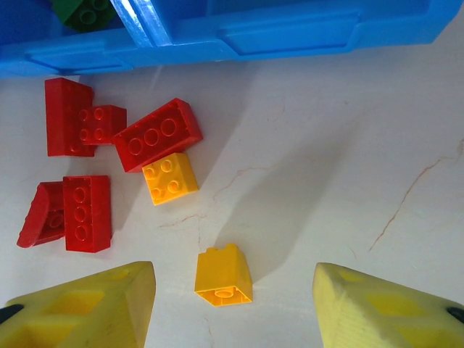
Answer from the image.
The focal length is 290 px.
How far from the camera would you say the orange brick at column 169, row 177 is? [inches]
8.3 inches

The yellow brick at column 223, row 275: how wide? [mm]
40 millimeters

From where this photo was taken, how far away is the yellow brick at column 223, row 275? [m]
0.192 meters

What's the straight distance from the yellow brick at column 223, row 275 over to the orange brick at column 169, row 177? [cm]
8.0 centimeters

